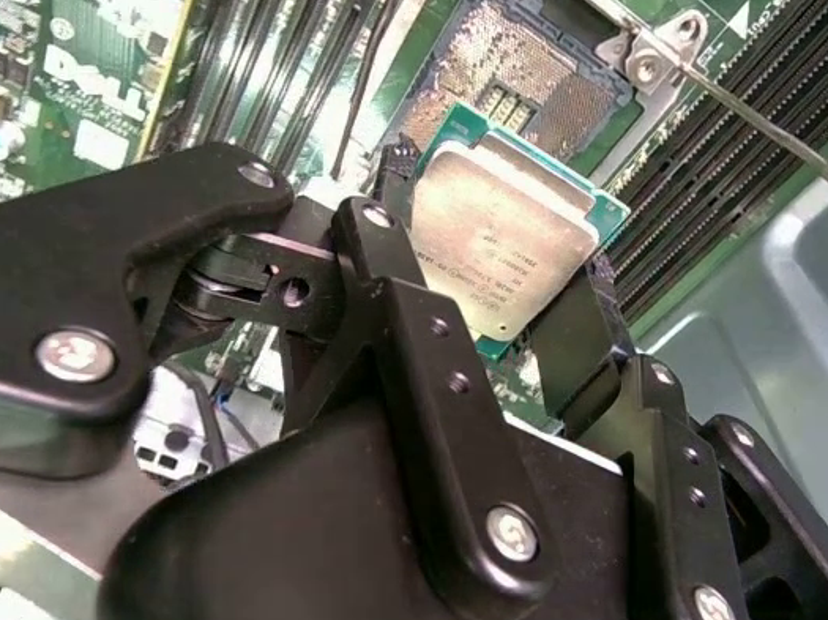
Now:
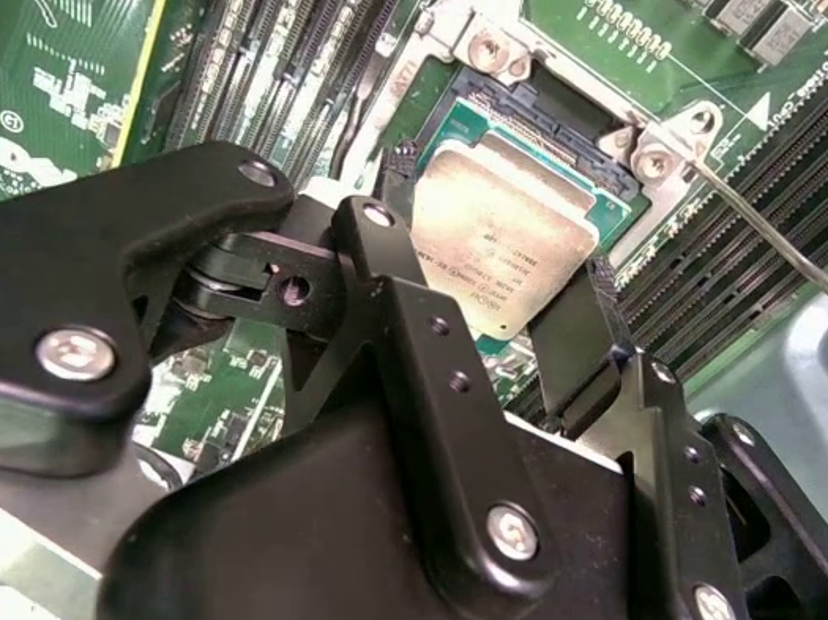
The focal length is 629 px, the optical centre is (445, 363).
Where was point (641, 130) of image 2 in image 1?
[635, 35]
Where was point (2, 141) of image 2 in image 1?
[51, 48]
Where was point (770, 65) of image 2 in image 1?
out of view
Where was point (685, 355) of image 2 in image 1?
[672, 260]
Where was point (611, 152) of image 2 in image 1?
[608, 58]
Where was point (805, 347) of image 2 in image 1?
[784, 253]
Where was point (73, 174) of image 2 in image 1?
[116, 81]
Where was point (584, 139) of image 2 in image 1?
[584, 46]
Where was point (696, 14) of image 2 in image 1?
out of view
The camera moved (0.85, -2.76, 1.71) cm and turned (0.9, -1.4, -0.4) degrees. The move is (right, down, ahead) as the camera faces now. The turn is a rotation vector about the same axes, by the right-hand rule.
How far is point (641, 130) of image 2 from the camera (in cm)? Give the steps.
Same point in image 1: (635, 35)
Lens distortion: small
Corrected for the turn = (635, 35) rotated by (-0.9, 1.4, 0.4) degrees = (653, 46)
Shift in y = 46 - 130 = -84 px
Pixels from centre = 46 - 363 = -317 px
Depth = (focal length · move down - pixels from centre · move ahead) / shift = (629 · (-2.76) - (-317) · 1.71) / (-84) = (-1736.04 - (-542.07)) / (-84) = -1193.97 / (-84) = 14.2 cm
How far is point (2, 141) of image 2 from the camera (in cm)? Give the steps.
Same point in image 1: (51, 48)
Lens distortion: too large to triangulate
Depth by eye ≈ 15.2 cm
